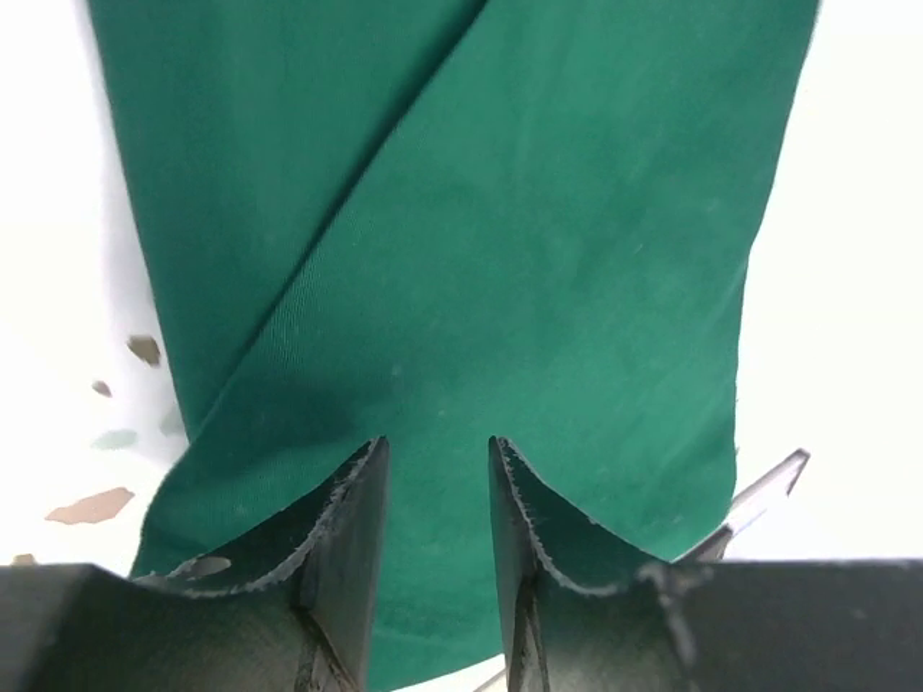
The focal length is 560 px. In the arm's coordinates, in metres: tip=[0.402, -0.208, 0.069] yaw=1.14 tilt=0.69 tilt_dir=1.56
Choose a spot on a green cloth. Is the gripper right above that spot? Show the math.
Green cloth: pixel (440, 224)
Spot straight below the gripper: (374, 381)
Offset right in the image ~ 0.028 m
Offset up in the image ~ 0.042 m
Image right, in the arm's axes = (cos(yaw), sin(yaw)) = (cos(1.14), sin(1.14)) = (0.418, 0.909)
Image up, in the arm's axes = (-sin(yaw), cos(yaw)) = (-0.909, 0.418)
Move = offset right * image right + offset up * image up = 0.028 * (0.418, 0.909) + 0.042 * (-0.909, 0.418) = (-0.026, 0.043) m
New position = tip + move = (0.402, -0.208) + (-0.026, 0.043) = (0.376, -0.165) m
Length of the move = sqrt((-0.026)**2 + 0.043**2) = 0.050 m
Lined up (within 0.02 m)? 0.050 >= 0.02, so no
